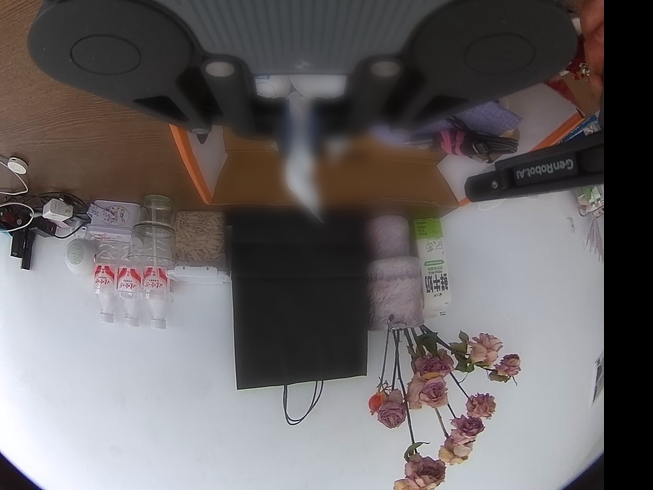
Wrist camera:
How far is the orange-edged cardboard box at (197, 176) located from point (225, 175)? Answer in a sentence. distance from the orange-edged cardboard box at (197, 176) to point (225, 175) is roughly 7.4 cm
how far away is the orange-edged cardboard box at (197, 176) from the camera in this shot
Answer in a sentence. From the lens, the orange-edged cardboard box at (197, 176) is about 24.0 cm away.
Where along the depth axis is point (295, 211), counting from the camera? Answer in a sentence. Relative to the camera, point (295, 211) sits at a depth of 53.5 cm.
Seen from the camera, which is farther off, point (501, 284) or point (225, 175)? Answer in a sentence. From the camera's viewpoint, the farther of point (501, 284) and point (225, 175) is point (501, 284).
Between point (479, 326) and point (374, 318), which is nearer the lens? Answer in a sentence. For point (374, 318) versus point (479, 326), closer to the camera is point (374, 318).
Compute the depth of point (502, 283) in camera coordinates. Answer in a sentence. From the lens, point (502, 283) is about 73.0 cm away.
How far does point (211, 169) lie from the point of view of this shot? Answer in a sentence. From the lens, point (211, 169) is about 28.0 cm away.
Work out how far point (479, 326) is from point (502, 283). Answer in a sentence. The 3D distance between point (479, 326) and point (502, 283) comes to 18.3 cm.
